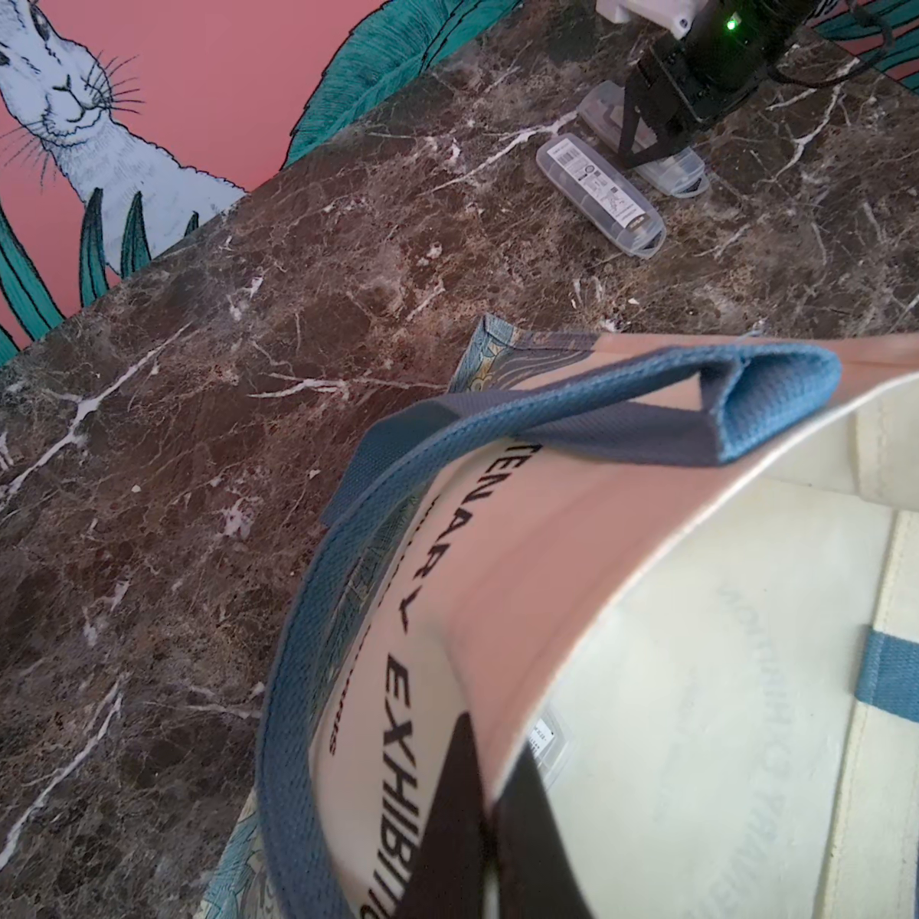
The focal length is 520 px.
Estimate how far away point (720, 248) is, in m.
0.450
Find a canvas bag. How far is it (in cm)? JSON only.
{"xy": [688, 697], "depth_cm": 21.3}
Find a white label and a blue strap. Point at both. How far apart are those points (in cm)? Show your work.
White label: at (606, 193), depth ≈ 44.7 cm
Blue strap: at (917, 681), depth ≈ 21.5 cm
Difference in the image plane ≈ 30.7 cm
Depth difference = 44.7 - 21.5 = 23.2 cm
Distance = √(difference in the image plane² + depth difference²) = √(30.7² + 23.2²) = 38.5 cm
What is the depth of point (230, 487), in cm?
39.6
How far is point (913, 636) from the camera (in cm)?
21.6
